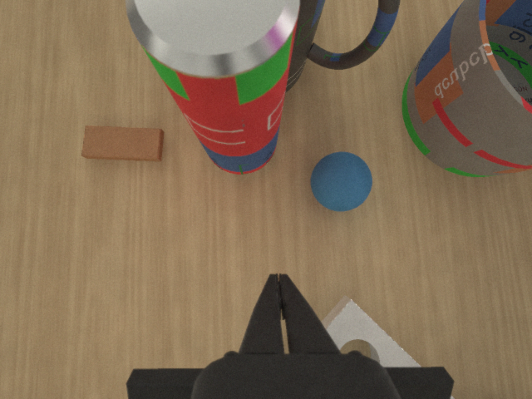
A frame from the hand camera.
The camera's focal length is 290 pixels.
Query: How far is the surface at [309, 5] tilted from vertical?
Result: 1°
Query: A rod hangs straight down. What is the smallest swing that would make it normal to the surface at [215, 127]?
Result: 90°
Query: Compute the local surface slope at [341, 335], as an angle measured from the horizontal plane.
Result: 0°
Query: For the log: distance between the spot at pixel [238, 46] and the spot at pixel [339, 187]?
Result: 11 cm
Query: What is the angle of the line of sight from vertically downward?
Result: 8°
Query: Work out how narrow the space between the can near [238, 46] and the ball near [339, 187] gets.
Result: 3 cm
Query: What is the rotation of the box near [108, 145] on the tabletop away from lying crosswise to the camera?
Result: 2°
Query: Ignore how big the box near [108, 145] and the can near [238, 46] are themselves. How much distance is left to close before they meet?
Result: 3 cm
